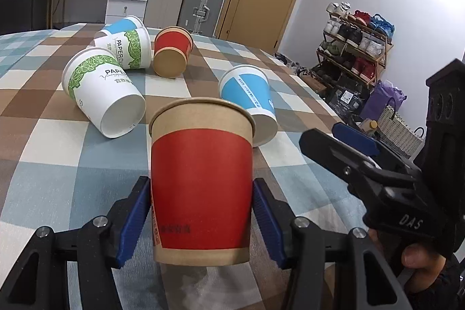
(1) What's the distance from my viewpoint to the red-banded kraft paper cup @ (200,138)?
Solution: About 10.8 cm
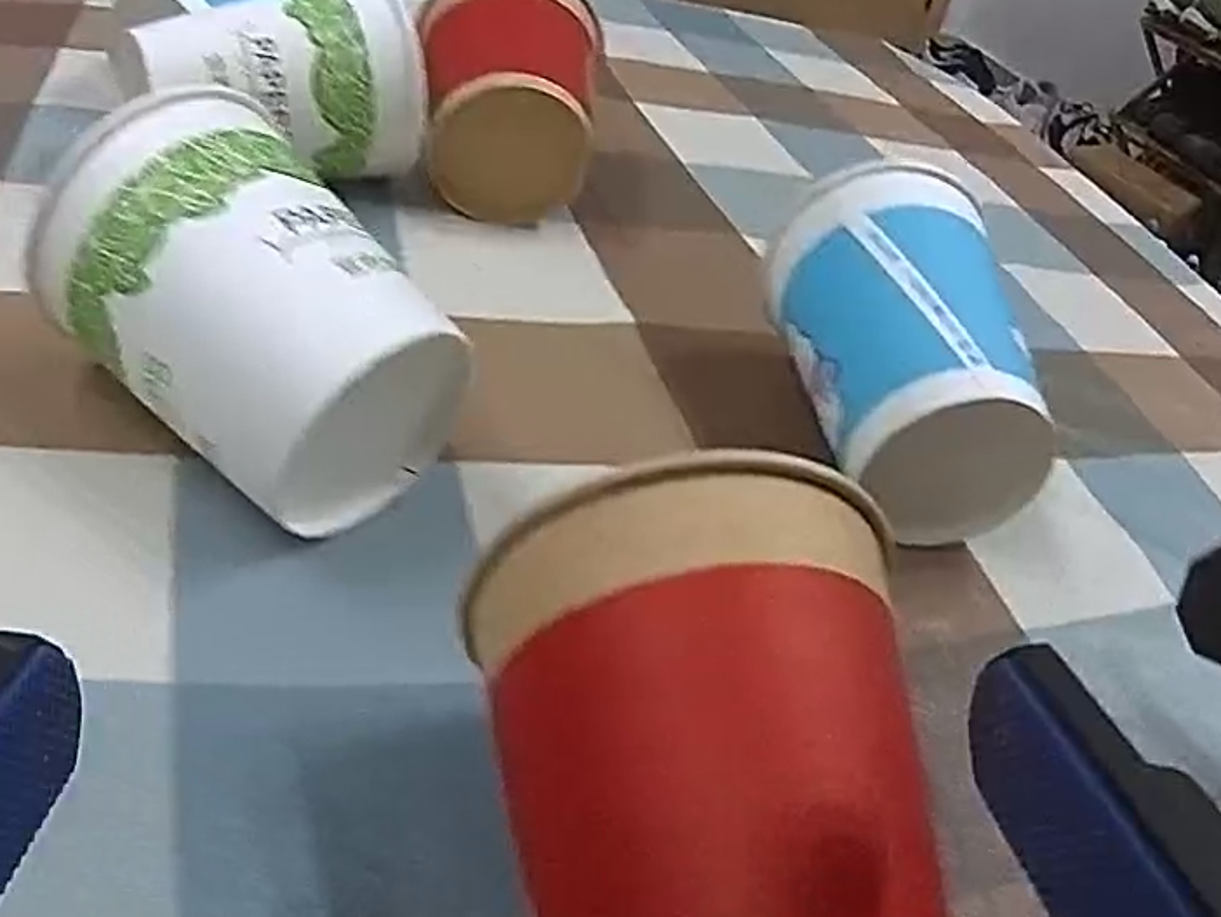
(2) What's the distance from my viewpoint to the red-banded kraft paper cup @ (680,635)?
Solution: About 13.5 cm
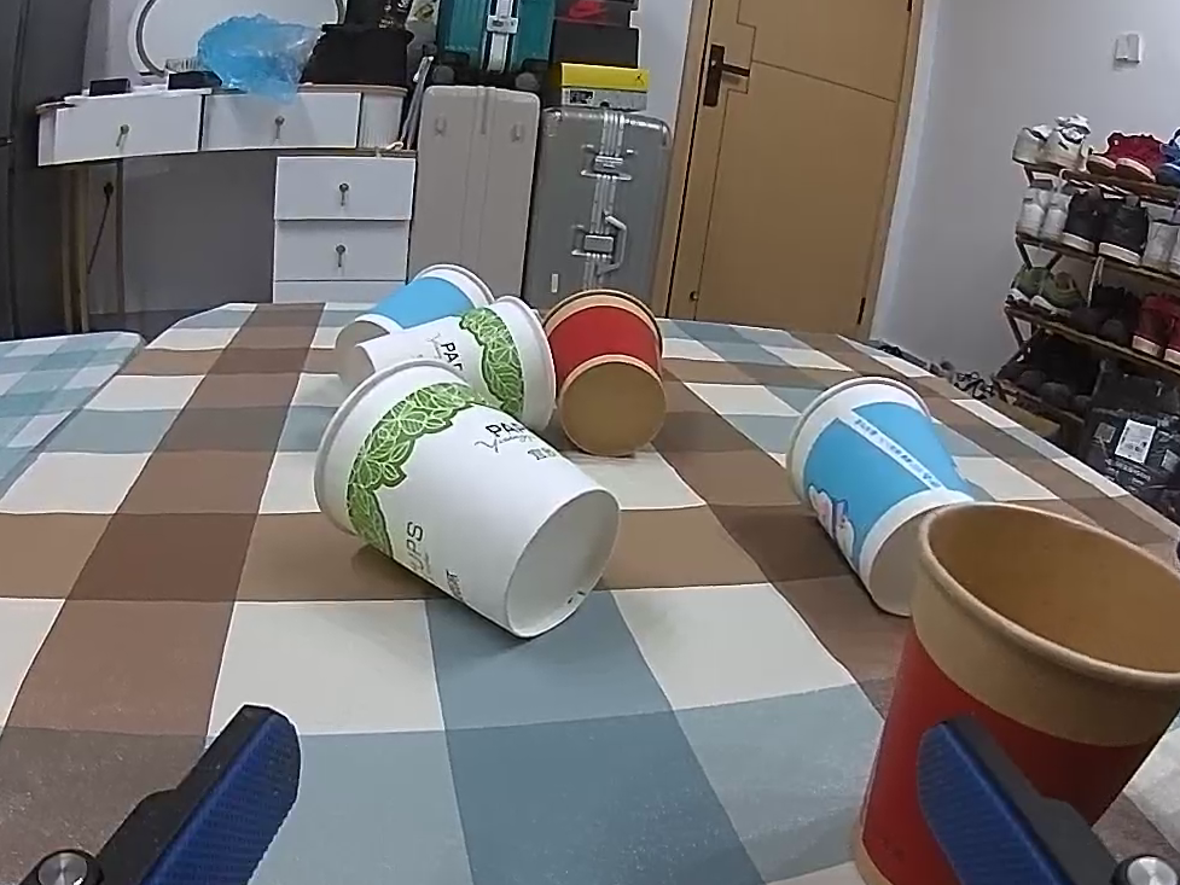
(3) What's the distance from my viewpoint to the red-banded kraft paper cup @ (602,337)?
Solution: About 37.8 cm
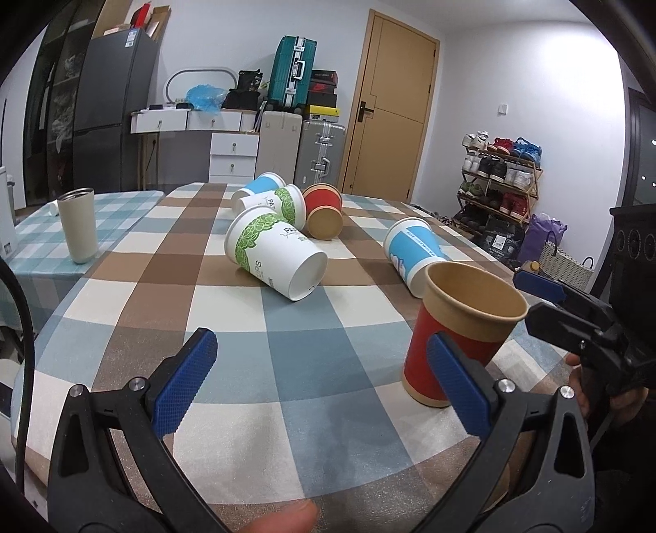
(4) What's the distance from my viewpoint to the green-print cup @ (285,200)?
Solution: About 34.2 cm
